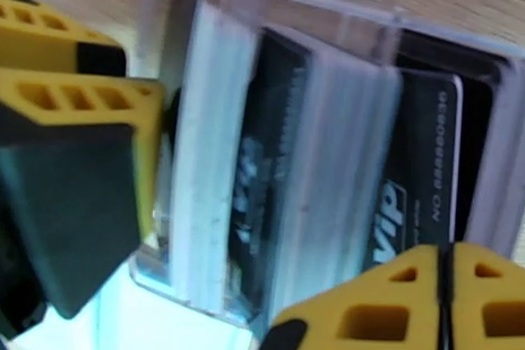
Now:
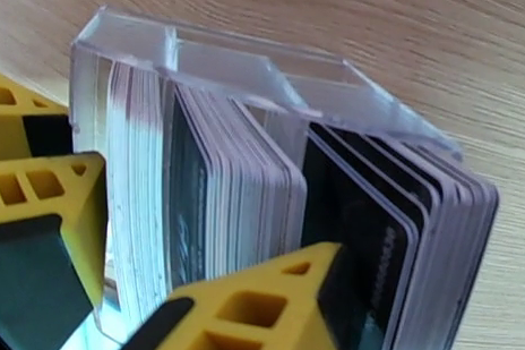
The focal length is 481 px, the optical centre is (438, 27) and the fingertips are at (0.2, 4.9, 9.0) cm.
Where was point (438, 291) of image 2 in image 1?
[507, 174]
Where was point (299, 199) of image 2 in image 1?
[392, 90]
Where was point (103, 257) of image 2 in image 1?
[155, 186]
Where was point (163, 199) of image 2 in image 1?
[239, 116]
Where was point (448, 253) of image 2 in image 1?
[517, 131]
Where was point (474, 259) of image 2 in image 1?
out of view
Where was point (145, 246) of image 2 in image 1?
[213, 167]
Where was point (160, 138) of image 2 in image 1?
[246, 48]
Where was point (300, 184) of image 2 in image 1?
[393, 76]
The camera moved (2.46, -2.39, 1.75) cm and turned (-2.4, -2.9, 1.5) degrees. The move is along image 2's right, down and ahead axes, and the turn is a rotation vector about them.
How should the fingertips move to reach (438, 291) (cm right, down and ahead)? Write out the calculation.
Same point in image 1: (507, 174)
Lens distortion: too large to triangulate
Estimated depth ≈ 8.5 cm
Right of the camera ≈ 0.0 cm
Down from the camera ≈ 5.3 cm
From the fingertips = (right, down, depth) - fingertips = (0.0, 5.3, 8.5) - (0.2, 4.9, 9.0) = (-0.2, 0.4, -0.5) cm
Is that point where the fingertips would close? yes
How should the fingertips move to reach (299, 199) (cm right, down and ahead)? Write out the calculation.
Same point in image 1: (392, 90)
Lens distortion: too large to triangulate
Estimated depth ≈ 9.0 cm
Right of the camera ≈ -2.8 cm
Down from the camera ≈ 3.5 cm
From the fingertips = (right, down, depth) - fingertips = (-2.8, 3.5, 9.0) - (0.2, 4.9, 9.0) = (-3.0, -1.4, 0.0) cm
Is that point where the fingertips would close? maybe
